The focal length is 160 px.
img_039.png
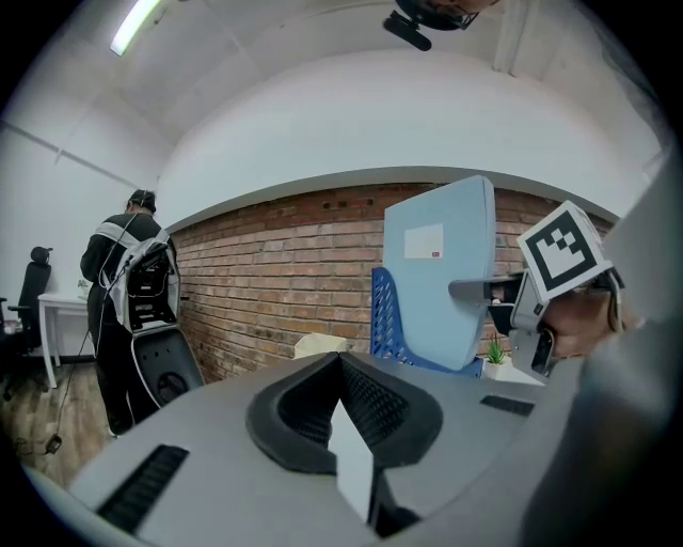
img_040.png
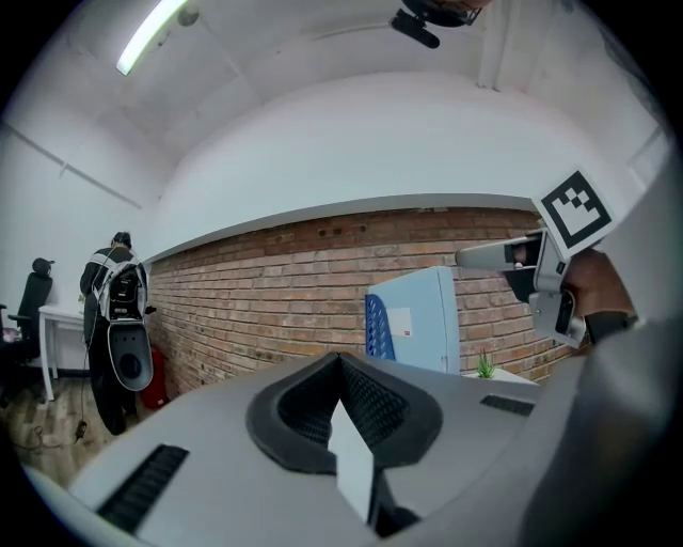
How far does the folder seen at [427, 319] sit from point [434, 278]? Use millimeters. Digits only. 73
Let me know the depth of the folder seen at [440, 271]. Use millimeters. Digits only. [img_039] 244
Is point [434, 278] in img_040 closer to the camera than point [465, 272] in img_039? No
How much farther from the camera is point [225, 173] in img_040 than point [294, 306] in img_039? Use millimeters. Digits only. 252
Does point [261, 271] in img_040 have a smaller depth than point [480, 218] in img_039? No
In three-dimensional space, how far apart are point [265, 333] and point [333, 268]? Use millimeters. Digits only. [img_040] 458
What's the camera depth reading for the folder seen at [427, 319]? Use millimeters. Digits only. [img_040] 250
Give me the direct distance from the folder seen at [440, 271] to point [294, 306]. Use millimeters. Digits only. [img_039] 577
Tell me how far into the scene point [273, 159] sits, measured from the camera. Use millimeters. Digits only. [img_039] 642
